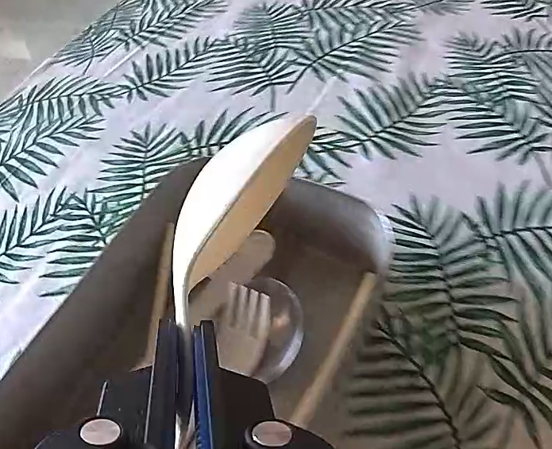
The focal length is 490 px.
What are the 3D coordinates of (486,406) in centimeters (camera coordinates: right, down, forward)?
(10.2, 8.4, 20.5)

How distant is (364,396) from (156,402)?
5.92 inches

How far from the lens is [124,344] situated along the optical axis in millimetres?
238

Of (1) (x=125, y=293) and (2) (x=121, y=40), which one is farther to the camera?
(2) (x=121, y=40)

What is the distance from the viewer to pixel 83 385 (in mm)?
223

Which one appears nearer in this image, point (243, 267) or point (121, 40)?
point (243, 267)

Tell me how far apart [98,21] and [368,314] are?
454mm

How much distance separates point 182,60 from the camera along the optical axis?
0.417m

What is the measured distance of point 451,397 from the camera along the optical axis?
21.1cm

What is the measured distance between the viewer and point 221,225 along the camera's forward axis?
0.123 m

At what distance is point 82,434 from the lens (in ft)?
0.239

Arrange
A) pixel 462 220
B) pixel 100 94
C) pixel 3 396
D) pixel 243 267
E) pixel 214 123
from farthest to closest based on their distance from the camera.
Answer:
pixel 100 94
pixel 214 123
pixel 462 220
pixel 243 267
pixel 3 396

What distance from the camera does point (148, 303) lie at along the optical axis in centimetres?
24.4

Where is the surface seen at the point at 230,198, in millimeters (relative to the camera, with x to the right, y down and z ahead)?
(-11, -7, 123)

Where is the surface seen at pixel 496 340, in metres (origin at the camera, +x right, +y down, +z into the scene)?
(0.114, 0.057, 0.226)

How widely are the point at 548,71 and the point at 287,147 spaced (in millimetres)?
336

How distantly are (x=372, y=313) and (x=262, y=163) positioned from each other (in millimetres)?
142

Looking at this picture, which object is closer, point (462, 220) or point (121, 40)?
point (462, 220)

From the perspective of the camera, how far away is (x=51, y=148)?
0.358 meters

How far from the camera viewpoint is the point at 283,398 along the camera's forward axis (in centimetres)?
21.8

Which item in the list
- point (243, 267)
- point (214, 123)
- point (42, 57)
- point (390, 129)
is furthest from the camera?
point (42, 57)

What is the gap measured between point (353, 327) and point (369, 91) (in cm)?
19.1

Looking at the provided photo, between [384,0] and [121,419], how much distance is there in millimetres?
466
